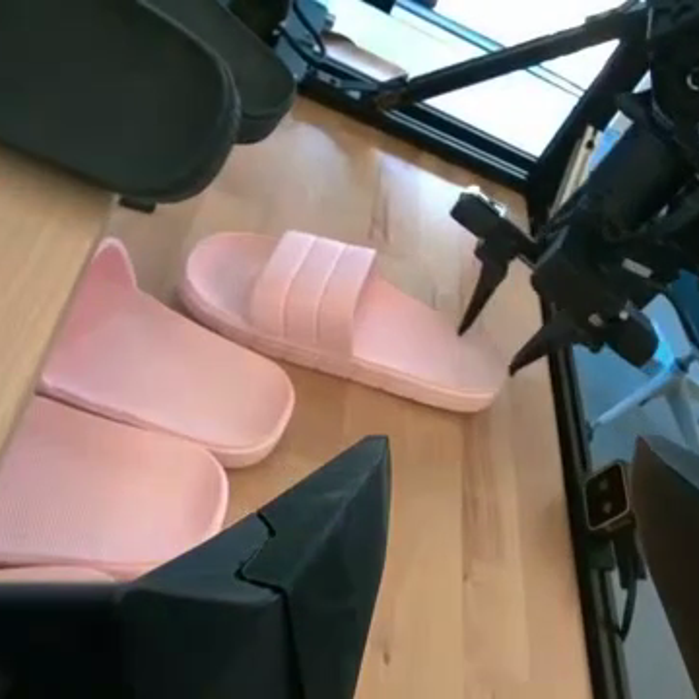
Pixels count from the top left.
Operator: Relative to the gripper, is the pink slide at (288, 292) on the left? Format: JSON
Robot: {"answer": true}
Operator: Find the gripper displacement, left-right and up-down in the camera view, that aligns it with the neighbour slide at (107, 496). Answer in cm. No need to be exact. Format: JSON Positive means left and up.
Robot: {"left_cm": 18, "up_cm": -12}
Operator: Estimate the camera's range to the pink slide at (288, 292). Answer in cm. No need to be exact. Format: JSON
Robot: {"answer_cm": 43}
